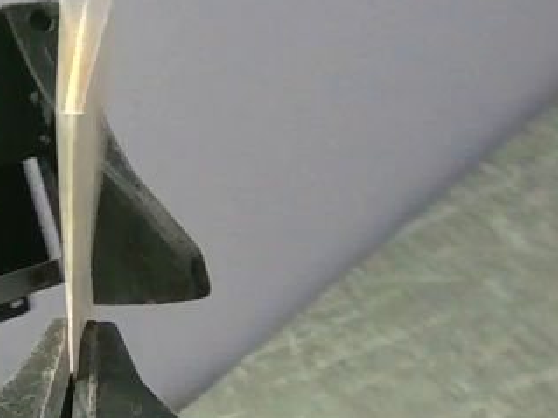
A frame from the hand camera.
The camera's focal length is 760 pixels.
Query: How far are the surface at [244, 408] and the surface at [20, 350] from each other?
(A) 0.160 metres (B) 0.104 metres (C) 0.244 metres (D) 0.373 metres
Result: C
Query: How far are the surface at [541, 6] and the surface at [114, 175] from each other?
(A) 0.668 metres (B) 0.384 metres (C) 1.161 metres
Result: A
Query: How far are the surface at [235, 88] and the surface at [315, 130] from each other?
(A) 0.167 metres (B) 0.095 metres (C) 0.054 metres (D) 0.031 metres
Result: B
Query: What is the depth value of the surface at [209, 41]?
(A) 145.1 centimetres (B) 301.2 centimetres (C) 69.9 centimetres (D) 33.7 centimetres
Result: C
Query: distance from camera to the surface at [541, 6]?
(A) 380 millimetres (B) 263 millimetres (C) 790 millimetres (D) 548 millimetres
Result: C
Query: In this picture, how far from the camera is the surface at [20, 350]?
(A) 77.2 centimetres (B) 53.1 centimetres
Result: A
